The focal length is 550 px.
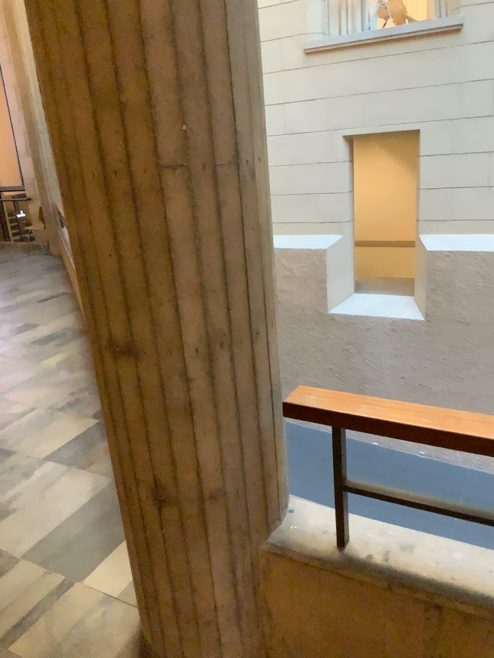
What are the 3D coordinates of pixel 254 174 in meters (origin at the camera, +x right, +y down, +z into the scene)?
(0.02, -0.35, 1.30)

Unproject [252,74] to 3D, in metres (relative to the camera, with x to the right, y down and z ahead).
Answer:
(0.01, -0.57, 1.27)

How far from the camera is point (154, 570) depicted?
159 centimetres

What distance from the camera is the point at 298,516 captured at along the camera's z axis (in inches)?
65.6

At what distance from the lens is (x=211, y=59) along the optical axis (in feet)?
3.83

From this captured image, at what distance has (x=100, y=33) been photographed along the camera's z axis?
3.65ft

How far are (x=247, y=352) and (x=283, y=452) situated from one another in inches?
16.5

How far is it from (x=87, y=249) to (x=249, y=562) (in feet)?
3.26

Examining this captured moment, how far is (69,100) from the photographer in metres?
1.20

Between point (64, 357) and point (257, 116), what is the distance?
3.58 metres

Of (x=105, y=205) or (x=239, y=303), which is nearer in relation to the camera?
(x=105, y=205)

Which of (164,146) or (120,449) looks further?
(120,449)

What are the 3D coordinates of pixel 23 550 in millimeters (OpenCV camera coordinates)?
(-942, 966, 2312)

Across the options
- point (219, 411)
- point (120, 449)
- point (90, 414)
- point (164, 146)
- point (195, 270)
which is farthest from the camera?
point (90, 414)

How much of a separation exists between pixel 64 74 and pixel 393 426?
110 centimetres

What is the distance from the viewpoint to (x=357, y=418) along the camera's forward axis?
1.35 meters

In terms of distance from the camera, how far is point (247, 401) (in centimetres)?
144

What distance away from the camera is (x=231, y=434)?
144 cm

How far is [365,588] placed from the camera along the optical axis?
4.79 feet

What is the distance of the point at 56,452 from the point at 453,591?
2325 mm

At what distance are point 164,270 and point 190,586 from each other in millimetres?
939

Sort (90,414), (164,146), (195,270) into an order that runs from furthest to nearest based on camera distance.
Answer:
(90,414) > (195,270) > (164,146)

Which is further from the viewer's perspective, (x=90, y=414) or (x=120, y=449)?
(x=90, y=414)
